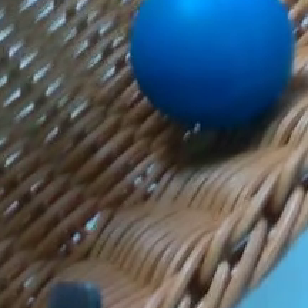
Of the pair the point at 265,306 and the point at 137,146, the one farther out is the point at 265,306.
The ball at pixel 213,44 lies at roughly 23.5 cm from the camera.
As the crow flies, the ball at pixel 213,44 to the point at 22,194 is 7.8 cm.
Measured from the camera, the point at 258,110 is 24.6 cm away.
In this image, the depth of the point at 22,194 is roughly 26.9 cm.
